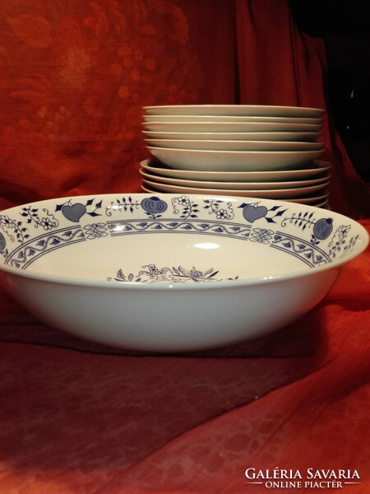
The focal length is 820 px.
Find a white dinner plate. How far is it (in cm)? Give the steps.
Pixel: (234, 184)
Opposite edges: (141, 174), (326, 184)
Apparent span = √((326 - 141)² + (184 - 174)²) = 185 px
Real span ≈ 24.0 cm
Distance from the camera = focal length · real span / apparent span = 820 · 24.0 / 185 = 106.4 cm
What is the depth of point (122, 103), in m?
1.270
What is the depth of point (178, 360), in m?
0.817
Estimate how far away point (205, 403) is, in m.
0.763
